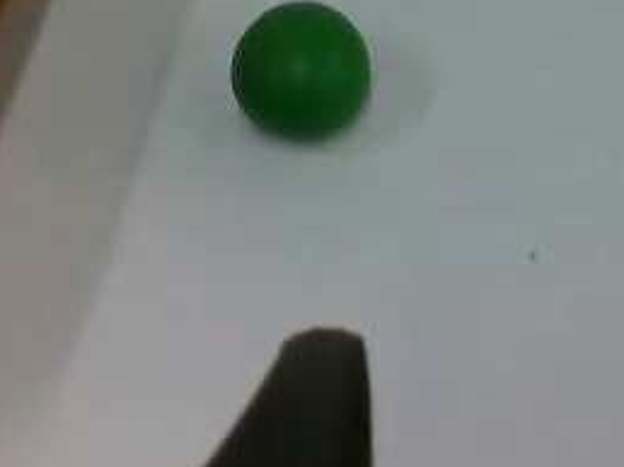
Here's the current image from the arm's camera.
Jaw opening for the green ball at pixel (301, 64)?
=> Probably around 4.3 centimetres.
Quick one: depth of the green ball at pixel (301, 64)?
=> The green ball at pixel (301, 64) sits about 45.7 centimetres away.
